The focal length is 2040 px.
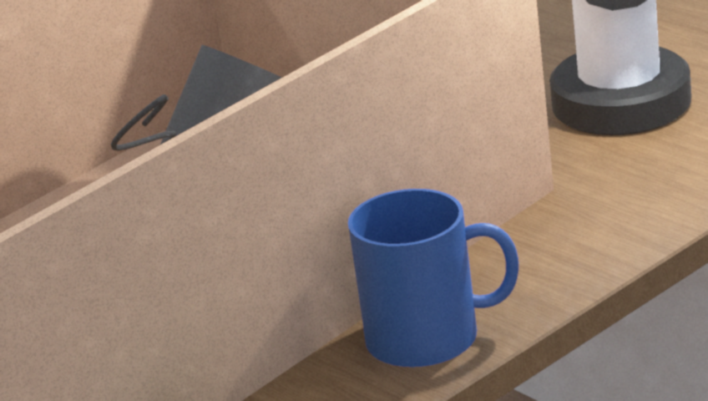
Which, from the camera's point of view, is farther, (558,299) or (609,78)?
(609,78)

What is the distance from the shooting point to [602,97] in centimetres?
178.6

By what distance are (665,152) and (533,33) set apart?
0.19 m

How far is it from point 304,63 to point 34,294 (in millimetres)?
594

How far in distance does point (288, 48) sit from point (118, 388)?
551 mm

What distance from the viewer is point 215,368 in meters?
1.47

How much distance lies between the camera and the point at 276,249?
4.880 feet

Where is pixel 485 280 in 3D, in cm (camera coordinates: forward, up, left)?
(160.7, -6.3, -10.4)

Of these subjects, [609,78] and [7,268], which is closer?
[7,268]

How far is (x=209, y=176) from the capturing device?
1.42 meters

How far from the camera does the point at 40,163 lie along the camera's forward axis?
5.956ft

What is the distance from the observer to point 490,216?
5.469 feet

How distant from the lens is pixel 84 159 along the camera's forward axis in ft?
6.08

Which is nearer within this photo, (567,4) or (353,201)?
(353,201)

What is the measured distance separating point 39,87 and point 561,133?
464 millimetres

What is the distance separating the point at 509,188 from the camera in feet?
5.50

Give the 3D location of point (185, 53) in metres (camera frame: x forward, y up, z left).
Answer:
(1.911, 0.138, 0.158)
